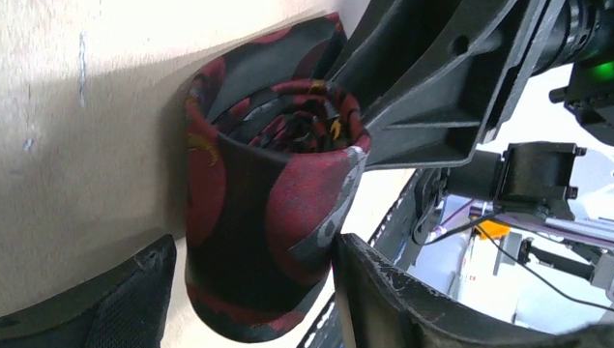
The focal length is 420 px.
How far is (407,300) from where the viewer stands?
90 millimetres

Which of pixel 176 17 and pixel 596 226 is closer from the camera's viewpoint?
pixel 176 17

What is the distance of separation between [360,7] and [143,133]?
7.00 inches

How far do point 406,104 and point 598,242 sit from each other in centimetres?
67.7

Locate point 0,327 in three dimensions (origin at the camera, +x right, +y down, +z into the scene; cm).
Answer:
(-5.4, 2.7, 6.9)

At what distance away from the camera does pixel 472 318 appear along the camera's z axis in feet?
0.256

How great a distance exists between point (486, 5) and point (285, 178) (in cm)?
11.5

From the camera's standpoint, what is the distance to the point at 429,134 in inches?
8.39

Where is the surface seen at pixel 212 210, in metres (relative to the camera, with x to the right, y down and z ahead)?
(-0.029, 0.011, 0.126)

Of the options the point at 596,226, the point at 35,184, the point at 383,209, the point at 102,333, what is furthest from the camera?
the point at 596,226

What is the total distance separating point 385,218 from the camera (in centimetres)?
40.8

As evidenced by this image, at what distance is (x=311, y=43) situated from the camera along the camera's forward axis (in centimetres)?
19.7

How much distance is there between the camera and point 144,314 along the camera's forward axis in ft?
0.359

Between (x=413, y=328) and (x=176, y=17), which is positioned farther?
(x=176, y=17)

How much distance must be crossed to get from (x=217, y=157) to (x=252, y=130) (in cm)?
4.6

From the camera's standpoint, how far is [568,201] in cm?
44.0

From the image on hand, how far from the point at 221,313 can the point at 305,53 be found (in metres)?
0.121

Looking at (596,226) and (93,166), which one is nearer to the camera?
(93,166)

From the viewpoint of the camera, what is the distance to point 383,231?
1.324ft

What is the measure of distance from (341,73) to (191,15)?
0.083 metres

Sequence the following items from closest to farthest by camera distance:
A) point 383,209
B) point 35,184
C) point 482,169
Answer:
point 35,184
point 383,209
point 482,169

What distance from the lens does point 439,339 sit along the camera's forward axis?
0.210ft

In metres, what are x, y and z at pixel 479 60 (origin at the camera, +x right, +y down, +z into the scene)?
(0.076, -0.051, 0.189)
